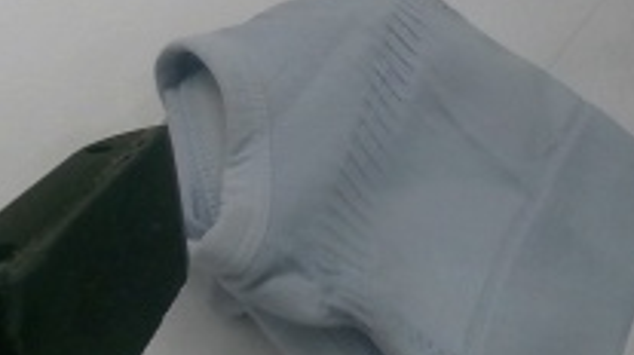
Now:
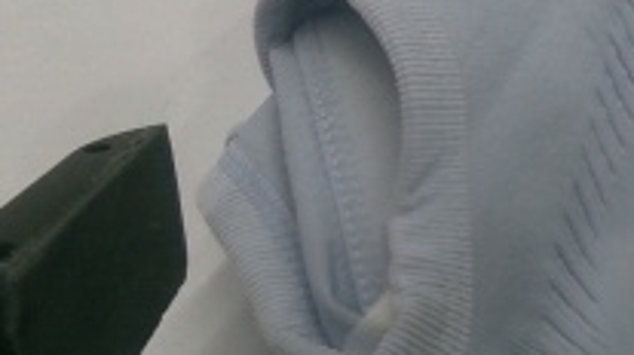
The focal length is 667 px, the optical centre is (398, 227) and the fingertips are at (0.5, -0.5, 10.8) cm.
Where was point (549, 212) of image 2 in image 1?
[330, 169]
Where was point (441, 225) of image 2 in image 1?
[252, 171]
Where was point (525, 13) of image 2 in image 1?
[313, 59]
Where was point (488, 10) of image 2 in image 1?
[288, 58]
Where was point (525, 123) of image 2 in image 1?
[311, 119]
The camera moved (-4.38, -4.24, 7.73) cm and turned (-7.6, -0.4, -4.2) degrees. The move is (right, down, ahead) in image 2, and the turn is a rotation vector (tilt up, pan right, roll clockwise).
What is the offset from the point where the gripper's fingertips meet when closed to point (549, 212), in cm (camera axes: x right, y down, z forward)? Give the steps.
Same point in image 1: (330, 169)
Lens distortion: small
Without the rotation = (330, 169) rotated by (7.6, 0.4, 4.2) degrees = (341, 74)
Shift in x = 341 - 549 = -208 px
Pixels from centre = 341 - 398 = -57 px
Depth = (focal length * move right - pixels from centre * move ahead) / shift = (667 * (-4.38) - (-57) * 7.73) / (-208) = (-2921.46 - (-440.61)) / (-208) = -2480.85 / (-208) = 11.9 cm
Right of the camera = (x - centre x) * depth / focal length = (549 - 398) * 11.9 / 667 = 2.7 cm
Down from the camera = (y - centre y) * depth / focal length = (212 - 227) * 11.9 / 667 = -0.3 cm
From the fingertips = (right, down, depth) - fingertips = (2.7, -0.3, 11.9) - (0.5, -0.5, 10.8) = (2.2, 0.2, 1.1) cm
Would the fingertips close on that exact spot? maybe
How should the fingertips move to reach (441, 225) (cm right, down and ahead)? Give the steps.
Same point in image 1: (252, 171)
Lens distortion: small
Without the rotation = (252, 171) rotated by (7.6, 0.4, 4.2) degrees = (262, 70)
Shift in x = 262 - 441 = -179 px
Pixels from centre = 262 - 398 = -136 px
Depth = (focal length * move right - pixels from centre * move ahead) / shift = (667 * (-4.38) - (-136) * 7.73) / (-179) = (-2921.46 - (-1051.28)) / (-179) = -1870.18 / (-179) = 10.4 cm
Right of the camera = (x - centre x) * depth / focal length = (441 - 398) * 10.4 / 667 = 0.7 cm
Down from the camera = (y - centre y) * depth / focal length = (225 - 227) * 10.4 / 667 = 0.0 cm
From the fingertips = (right, down, depth) - fingertips = (0.7, 0.0, 10.4) - (0.5, -0.5, 10.8) = (0.2, 0.5, -0.4) cm
Would the fingertips close on that exact spot? yes
